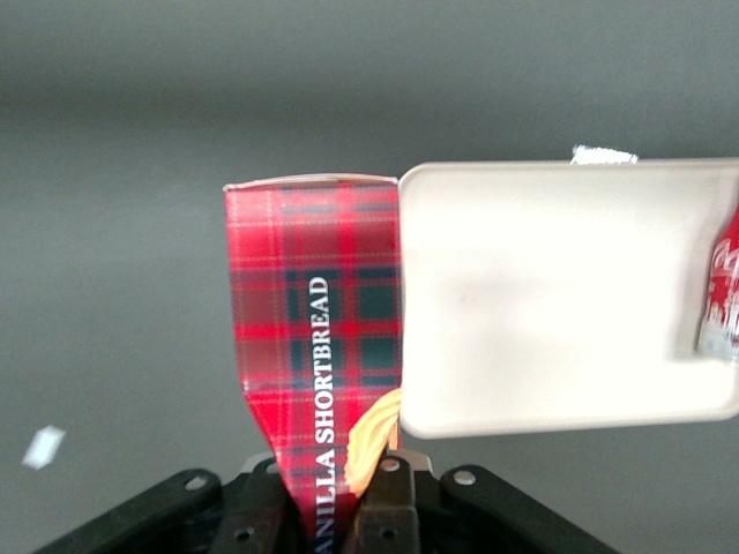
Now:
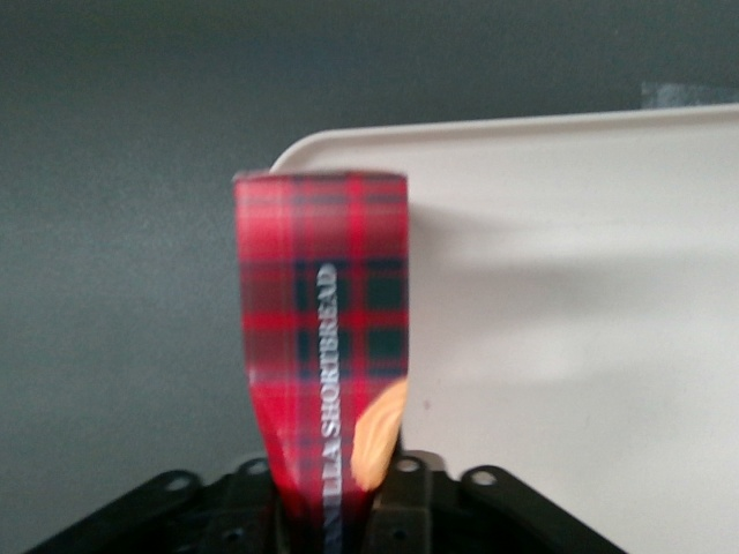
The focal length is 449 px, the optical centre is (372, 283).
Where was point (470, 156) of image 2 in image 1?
[494, 172]
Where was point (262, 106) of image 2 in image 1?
[395, 143]
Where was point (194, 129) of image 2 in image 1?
[361, 153]
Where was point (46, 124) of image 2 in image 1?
[289, 146]
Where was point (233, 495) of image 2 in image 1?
on the gripper
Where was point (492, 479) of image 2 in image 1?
on the gripper
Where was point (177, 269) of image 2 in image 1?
hidden
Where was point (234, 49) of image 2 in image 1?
[383, 114]
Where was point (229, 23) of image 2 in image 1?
[381, 101]
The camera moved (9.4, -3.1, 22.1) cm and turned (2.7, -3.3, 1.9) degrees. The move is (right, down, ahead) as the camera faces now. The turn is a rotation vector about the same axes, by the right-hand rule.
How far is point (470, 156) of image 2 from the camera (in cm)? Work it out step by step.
In image 1: (494, 172)
Lens distortion: small
Corrected for the turn = (494, 172) rotated by (-2.7, 3.3, -1.9) degrees = (517, 188)
Parallax in x = 517 - 470 = 47 px
Pixels from centre = 517 - 372 = 145 px
Depth = (focal length * move right - pixels from centre * move ahead) / parallax = (449 * 9.4 - 145 * 22.1) / 47 = (4220.6 - 3204.5) / 47 = 1016.1 / 47 = 21.6 cm
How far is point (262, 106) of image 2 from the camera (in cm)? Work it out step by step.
In image 1: (395, 143)
Lens distortion: small
Corrected for the turn = (395, 143) rotated by (-2.7, 3.3, -1.9) degrees = (416, 164)
Parallax in x = 416 - 262 = 154 px
Pixels from centre = 416 - 372 = 44 px
Depth = (focal length * move right - pixels from centre * move ahead) / parallax = (449 * 9.4 - 44 * 22.1) / 154 = (4220.6 - 972.4) / 154 = 3248.2 / 154 = 21.1 cm
